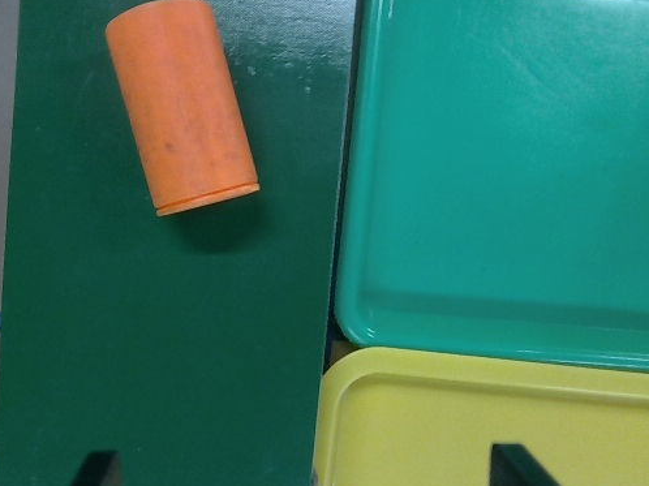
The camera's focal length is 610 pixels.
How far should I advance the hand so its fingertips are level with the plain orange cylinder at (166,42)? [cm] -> 9.1
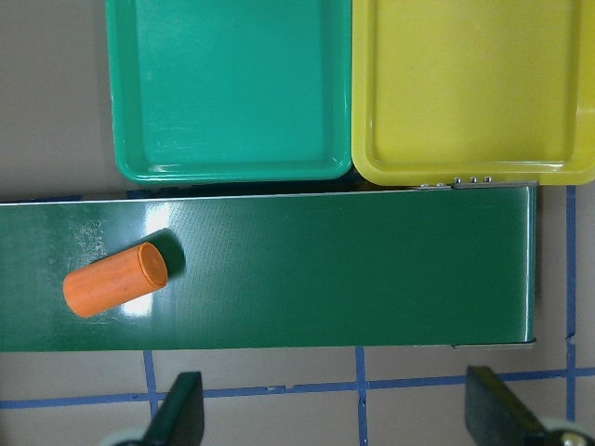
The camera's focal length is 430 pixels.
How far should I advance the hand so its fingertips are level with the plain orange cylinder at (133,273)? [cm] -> 23.3
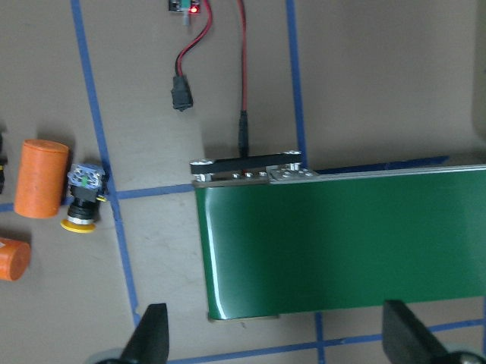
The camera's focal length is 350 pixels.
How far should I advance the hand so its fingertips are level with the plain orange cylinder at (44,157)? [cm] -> 22.9
